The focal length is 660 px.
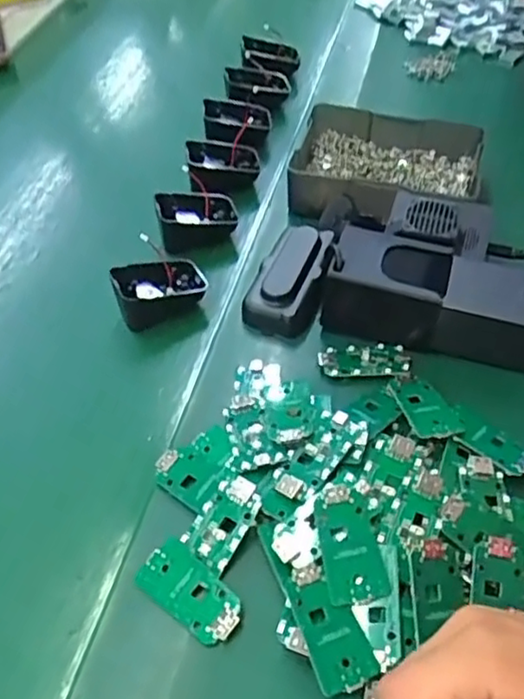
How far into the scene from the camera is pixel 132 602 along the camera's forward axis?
366 millimetres

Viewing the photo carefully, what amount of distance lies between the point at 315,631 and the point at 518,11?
800mm

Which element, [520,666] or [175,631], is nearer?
[520,666]

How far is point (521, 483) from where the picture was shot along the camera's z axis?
1.301 ft

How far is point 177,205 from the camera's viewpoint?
578mm

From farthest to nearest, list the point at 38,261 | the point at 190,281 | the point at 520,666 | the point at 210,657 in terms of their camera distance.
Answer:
the point at 38,261 > the point at 190,281 > the point at 210,657 > the point at 520,666

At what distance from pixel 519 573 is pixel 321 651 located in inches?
4.62

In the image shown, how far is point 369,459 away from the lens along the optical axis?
15.45 inches

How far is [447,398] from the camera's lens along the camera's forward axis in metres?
0.443

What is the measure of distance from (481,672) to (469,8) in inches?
32.68

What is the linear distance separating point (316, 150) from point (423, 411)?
0.315 m

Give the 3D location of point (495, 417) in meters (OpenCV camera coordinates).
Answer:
(0.157, 0.046, 0.435)

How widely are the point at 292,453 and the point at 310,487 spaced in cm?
2.7

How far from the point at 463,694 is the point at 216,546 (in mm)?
170

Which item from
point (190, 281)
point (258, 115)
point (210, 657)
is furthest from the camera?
point (258, 115)

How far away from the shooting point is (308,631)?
1.096 ft

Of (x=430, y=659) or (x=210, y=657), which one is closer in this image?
(x=430, y=659)

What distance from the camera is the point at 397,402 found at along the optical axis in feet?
1.438

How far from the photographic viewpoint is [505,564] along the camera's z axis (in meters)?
0.354

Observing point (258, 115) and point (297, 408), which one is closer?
point (297, 408)

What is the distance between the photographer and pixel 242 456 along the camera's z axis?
40.5cm

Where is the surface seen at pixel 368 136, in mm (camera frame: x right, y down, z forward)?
(103, -206, 634)

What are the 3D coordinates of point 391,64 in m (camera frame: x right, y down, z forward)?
(0.150, -0.331, 0.765)
